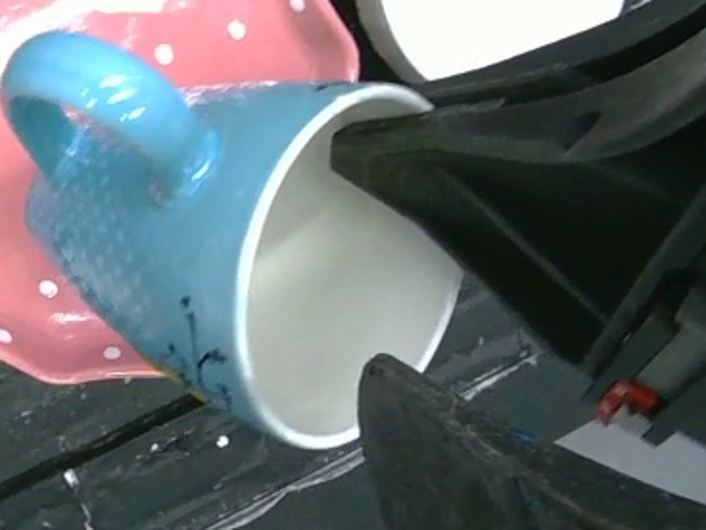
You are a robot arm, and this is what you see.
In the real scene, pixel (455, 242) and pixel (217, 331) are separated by 6.8 centimetres, point to point.
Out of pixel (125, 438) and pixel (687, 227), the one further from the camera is pixel (125, 438).
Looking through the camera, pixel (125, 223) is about 18.2 centimetres away.
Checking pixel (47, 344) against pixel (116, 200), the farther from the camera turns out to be pixel (47, 344).
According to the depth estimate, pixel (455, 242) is 20.7 centimetres from the camera.
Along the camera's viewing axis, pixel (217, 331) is 16.3 centimetres out.
